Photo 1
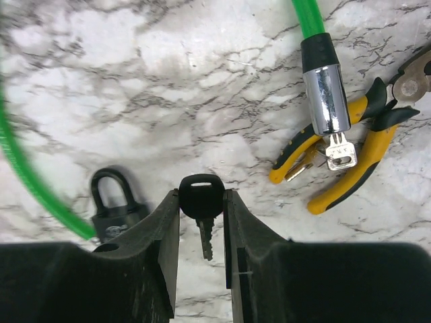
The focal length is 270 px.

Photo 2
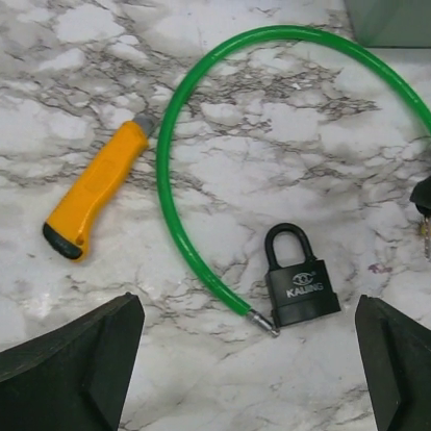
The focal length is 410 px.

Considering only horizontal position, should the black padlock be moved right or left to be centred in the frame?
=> left
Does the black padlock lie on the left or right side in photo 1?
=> left
